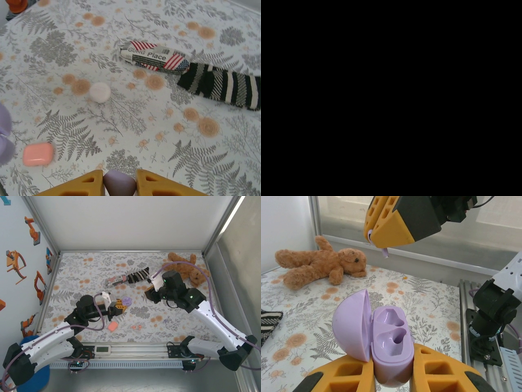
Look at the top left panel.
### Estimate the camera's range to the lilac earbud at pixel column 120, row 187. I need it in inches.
Approximately 3.3 inches.

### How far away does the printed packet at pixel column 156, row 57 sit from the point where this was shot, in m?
Approximately 0.406 meters.

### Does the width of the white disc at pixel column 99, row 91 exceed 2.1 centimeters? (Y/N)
Y.

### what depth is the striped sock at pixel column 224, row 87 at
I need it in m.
Approximately 0.377 meters.

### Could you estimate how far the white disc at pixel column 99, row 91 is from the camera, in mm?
Approximately 405 millimeters.

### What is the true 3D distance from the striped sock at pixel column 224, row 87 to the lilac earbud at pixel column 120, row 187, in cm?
Approximately 37.4 centimeters.

